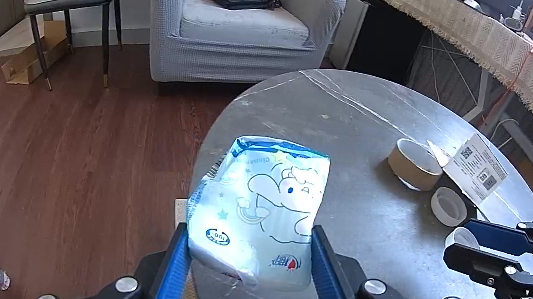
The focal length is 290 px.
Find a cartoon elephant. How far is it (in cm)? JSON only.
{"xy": [286, 206], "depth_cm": 12.6}
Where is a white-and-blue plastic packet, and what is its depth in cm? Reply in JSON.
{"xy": [252, 210], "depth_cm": 12.5}
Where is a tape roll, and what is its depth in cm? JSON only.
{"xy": [405, 163], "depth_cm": 23.3}
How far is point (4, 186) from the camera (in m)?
0.693
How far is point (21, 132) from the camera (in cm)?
86.8
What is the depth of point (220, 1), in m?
1.026
